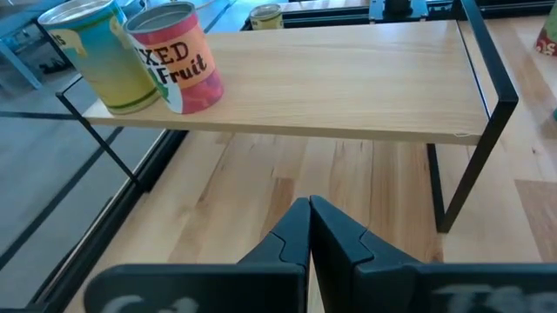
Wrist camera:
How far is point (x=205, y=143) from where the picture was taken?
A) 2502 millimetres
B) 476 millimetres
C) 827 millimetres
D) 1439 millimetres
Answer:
B) 476 millimetres
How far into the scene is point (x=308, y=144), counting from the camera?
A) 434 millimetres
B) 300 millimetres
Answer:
A) 434 millimetres
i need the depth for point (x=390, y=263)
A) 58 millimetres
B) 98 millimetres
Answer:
A) 58 millimetres
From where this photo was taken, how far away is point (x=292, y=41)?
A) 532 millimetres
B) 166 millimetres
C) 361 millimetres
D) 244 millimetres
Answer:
C) 361 millimetres
